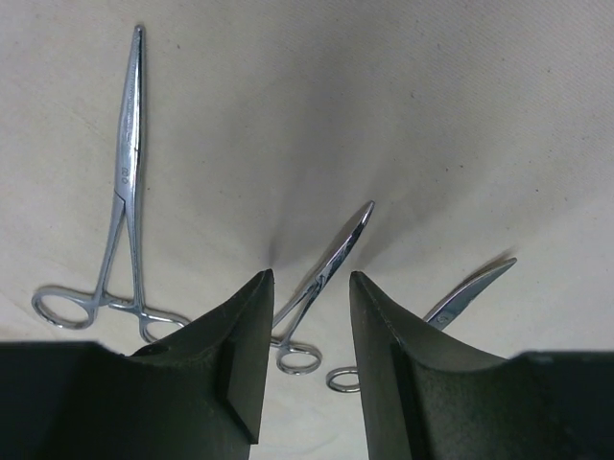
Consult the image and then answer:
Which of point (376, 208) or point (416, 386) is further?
point (376, 208)

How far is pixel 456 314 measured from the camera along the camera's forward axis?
17.2 cm

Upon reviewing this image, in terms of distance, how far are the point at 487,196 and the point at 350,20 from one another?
73 millimetres

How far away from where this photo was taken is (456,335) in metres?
0.18

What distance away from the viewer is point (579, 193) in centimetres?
12.4

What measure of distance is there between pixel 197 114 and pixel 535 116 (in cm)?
9.8

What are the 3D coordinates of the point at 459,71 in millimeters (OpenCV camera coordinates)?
(38, -44, 99)

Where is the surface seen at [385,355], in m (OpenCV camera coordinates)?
(0.015, 0.025, 0.079)

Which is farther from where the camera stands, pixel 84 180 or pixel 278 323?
pixel 278 323

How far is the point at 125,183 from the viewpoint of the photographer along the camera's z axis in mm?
129

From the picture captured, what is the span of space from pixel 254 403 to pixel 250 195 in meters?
0.07

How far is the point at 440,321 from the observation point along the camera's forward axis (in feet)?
0.58

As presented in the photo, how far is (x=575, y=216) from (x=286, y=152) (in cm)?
10.3

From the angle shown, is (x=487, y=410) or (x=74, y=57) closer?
(x=487, y=410)

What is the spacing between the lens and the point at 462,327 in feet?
0.59

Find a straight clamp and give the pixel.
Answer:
(126,193)

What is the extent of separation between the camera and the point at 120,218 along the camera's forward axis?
0.14 meters

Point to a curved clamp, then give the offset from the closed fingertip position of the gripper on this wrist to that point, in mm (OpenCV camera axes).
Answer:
[336, 250], offset (10, -12, -2)

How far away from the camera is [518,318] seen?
0.569ft
